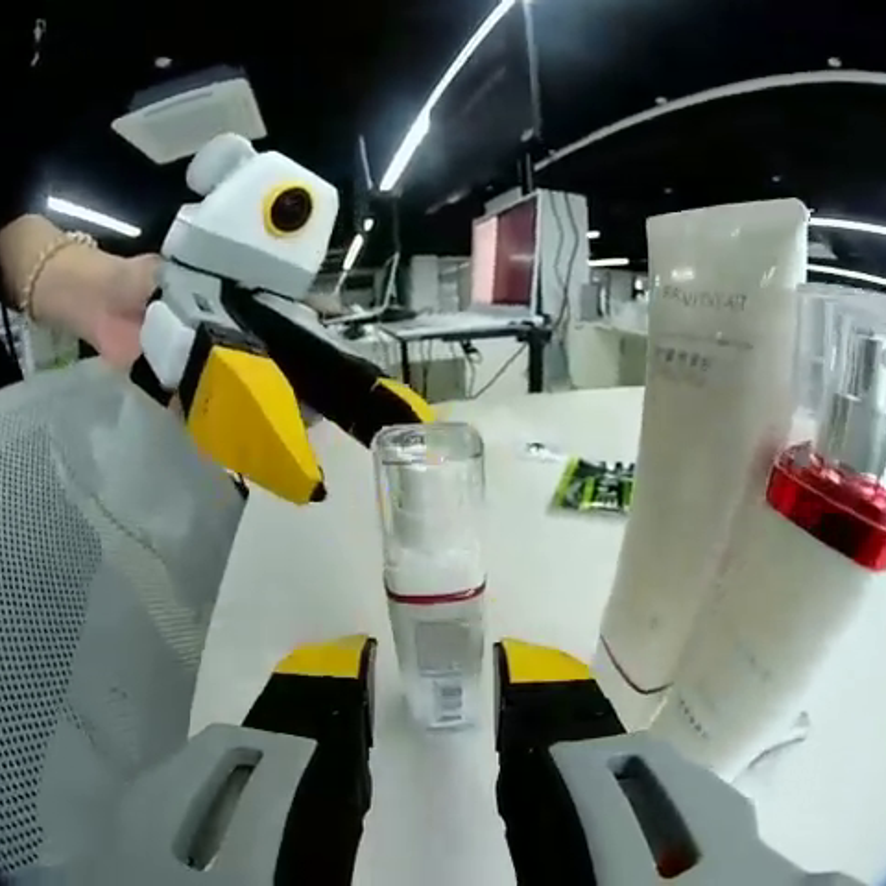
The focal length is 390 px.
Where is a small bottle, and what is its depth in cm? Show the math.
Position in the image: (431, 626)
Edge pixels: (384, 576), (484, 575)
Size in the image = sqrt((484 - 384)^2 + (576 - 575)^2) = 100 px
Actual size: about 2.6 cm
Depth = focal length * actual size / size in the image = 390 * 2.6 / 100 = 10.1 cm
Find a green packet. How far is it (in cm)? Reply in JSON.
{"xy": [589, 484], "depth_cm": 33.0}
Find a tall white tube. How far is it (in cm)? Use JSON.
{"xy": [726, 263], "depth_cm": 6.8}
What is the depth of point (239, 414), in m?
0.089
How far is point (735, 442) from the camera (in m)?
0.074
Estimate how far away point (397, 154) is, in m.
2.990
